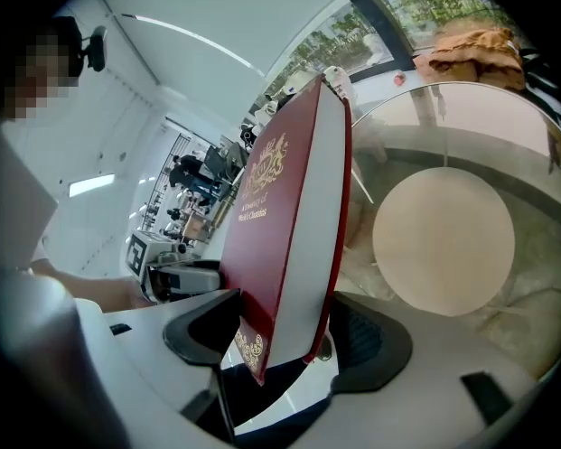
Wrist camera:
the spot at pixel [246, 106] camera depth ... 1257 millimeters
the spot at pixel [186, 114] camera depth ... 1849 millimeters
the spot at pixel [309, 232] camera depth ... 68 millimeters
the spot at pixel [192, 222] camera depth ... 3110 millimeters
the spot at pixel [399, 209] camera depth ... 338 millimeters
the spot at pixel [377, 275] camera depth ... 475 millimeters
